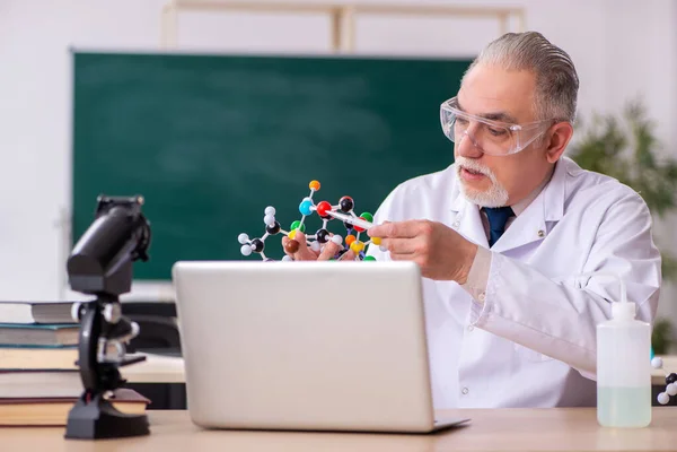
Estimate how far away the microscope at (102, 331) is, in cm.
223.0
